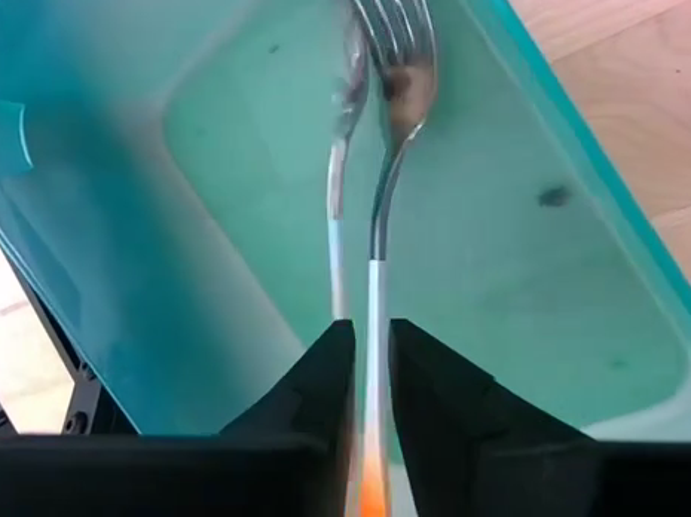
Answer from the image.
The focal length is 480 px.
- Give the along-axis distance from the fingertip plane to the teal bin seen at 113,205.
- About 2.1 inches.
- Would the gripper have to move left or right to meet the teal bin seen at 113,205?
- Easy: left.
